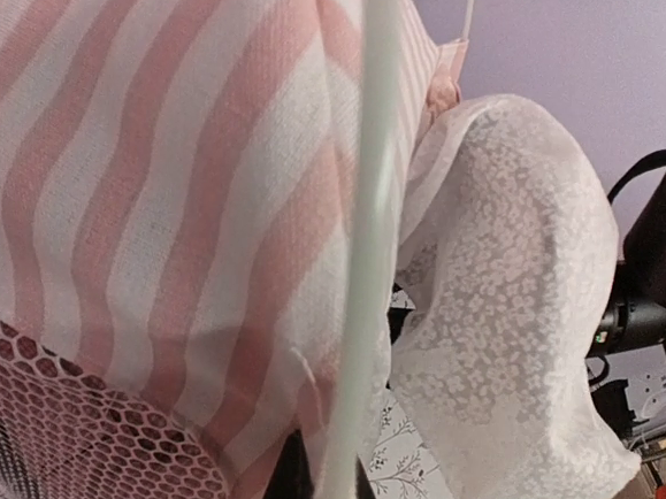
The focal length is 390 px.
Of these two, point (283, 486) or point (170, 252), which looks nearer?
point (283, 486)

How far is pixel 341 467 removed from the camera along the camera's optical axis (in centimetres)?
7.2

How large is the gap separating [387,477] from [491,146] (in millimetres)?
340

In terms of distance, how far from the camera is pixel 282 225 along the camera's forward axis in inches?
3.18

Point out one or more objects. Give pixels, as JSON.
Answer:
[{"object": "wire pole", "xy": [362, 245]}]

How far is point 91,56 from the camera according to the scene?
0.07 meters

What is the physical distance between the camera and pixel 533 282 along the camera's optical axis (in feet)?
0.41

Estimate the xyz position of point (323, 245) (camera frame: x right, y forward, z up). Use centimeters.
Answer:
(-0.2, 8.1, 0.1)

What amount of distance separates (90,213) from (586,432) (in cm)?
18.2

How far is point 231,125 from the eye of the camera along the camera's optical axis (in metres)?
0.08

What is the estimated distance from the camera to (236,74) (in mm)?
74

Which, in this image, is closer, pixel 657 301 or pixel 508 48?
pixel 657 301

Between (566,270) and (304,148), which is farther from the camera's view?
(566,270)

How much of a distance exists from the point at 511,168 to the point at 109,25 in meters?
0.14

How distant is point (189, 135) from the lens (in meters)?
0.08

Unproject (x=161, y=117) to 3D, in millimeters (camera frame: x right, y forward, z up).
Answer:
(-38, 79, 30)

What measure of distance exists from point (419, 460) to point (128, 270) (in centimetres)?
39.2

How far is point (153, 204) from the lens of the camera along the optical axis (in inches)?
3.32
